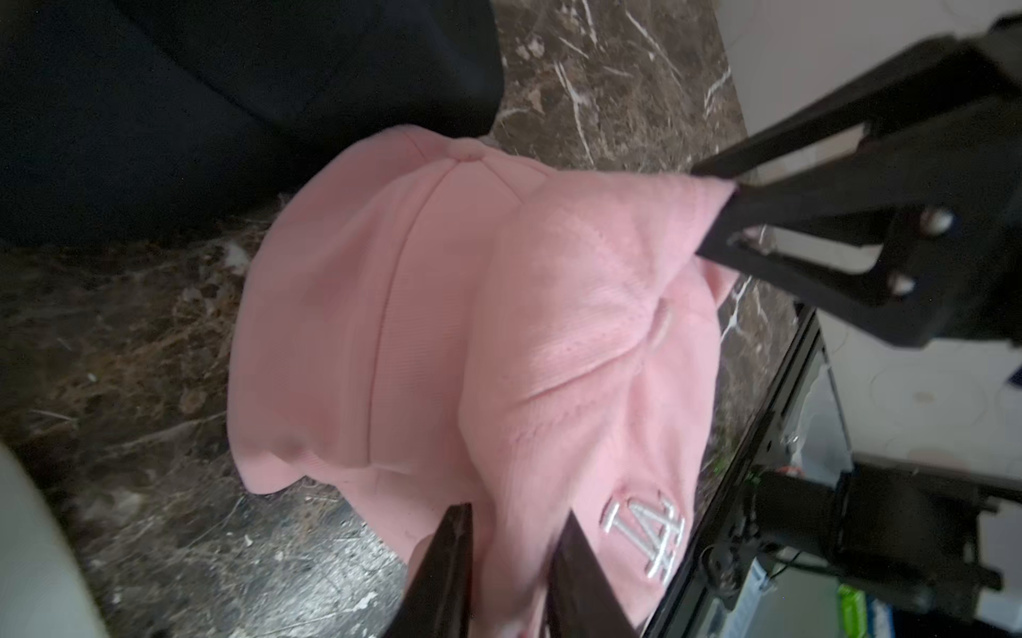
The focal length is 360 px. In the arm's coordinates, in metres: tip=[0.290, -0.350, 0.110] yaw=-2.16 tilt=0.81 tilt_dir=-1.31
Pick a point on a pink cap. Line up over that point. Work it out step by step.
Pink cap: at (442, 271)
Going straight down, the gripper lands at: (393, 446)
Gap right in the image ≈ -0.011 m, after correcting for the viewing angle (in raw pixels, the point is right of the landing spot)
Gap up in the image ≈ 0.066 m
Image right, in the arm's axes = (cos(yaw), sin(yaw)) = (cos(-2.16), sin(-2.16)) = (-0.556, -0.831)
Image up, in the arm's axes = (-sin(yaw), cos(yaw)) = (0.831, -0.556)
Move = gap right · image right + gap up · image up = -0.011 · (-0.556, -0.831) + 0.066 · (0.831, -0.556) = (0.061, -0.028) m
New position = tip + move = (0.290, -0.350) + (0.061, -0.028) = (0.351, -0.378) m
Length of the move = √(0.061² + (-0.028)²) = 0.067 m
Already lined up (within 0.02 m)? 0.067 ≥ 0.02, so no
